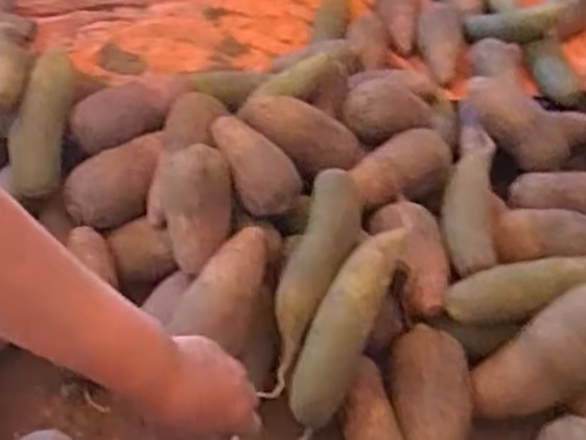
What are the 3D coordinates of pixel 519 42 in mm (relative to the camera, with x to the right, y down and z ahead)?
(337, -266, 1138)

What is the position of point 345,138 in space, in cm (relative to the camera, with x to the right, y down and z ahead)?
(6.0, -9.5, 88.2)

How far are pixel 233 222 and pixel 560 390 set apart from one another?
35.9 centimetres

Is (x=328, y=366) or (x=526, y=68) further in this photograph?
(x=526, y=68)

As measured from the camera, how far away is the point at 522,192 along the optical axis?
0.96 m

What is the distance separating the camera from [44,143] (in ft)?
2.79

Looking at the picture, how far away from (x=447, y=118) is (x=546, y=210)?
0.662ft

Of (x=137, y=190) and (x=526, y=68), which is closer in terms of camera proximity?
(x=137, y=190)

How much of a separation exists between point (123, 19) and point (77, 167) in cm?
43.5

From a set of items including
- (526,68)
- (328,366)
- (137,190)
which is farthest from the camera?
(526,68)

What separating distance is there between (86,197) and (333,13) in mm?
567

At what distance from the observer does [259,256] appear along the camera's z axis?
2.505 ft

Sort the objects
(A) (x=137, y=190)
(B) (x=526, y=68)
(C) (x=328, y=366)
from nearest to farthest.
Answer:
(C) (x=328, y=366) → (A) (x=137, y=190) → (B) (x=526, y=68)

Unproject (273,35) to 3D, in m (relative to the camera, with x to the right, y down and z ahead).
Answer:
(-0.032, -0.296, 1.200)

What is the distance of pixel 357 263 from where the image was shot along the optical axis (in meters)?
0.75

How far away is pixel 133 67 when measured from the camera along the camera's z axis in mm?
1131

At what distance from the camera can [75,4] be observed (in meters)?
1.19

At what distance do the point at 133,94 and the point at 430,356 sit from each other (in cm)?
44.5

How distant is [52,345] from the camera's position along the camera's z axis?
423 millimetres

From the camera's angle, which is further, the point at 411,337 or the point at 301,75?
the point at 301,75

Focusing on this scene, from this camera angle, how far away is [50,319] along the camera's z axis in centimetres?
41.1

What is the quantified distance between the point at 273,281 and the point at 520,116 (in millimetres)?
409

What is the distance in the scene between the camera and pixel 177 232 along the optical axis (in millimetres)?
789
